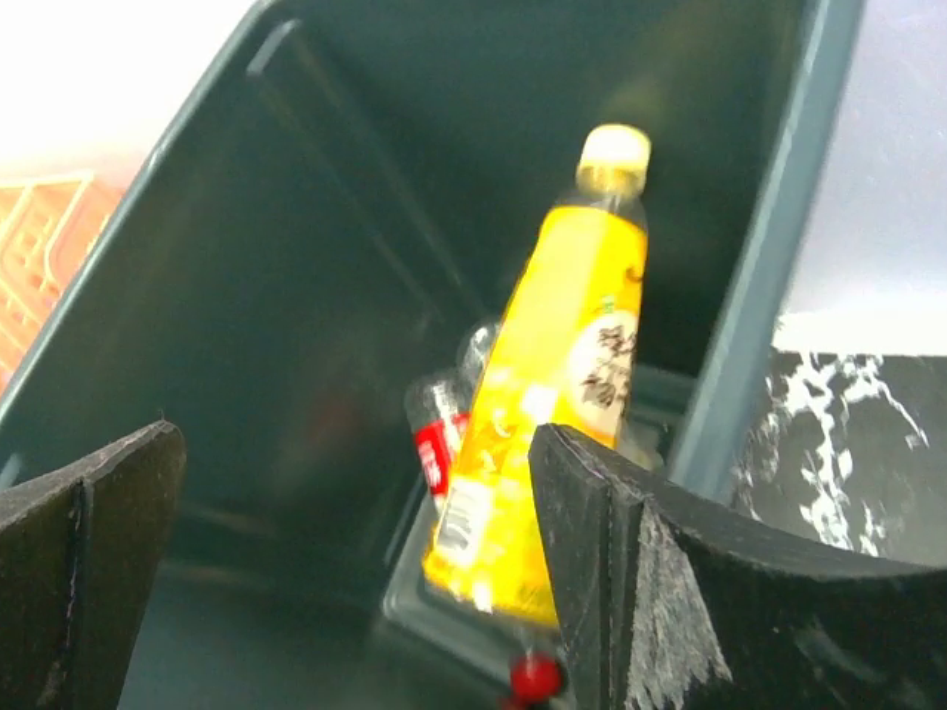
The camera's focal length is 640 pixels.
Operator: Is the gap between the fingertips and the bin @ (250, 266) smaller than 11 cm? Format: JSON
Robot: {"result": false}
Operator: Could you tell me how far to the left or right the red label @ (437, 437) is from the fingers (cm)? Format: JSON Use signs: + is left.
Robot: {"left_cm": -4.6}
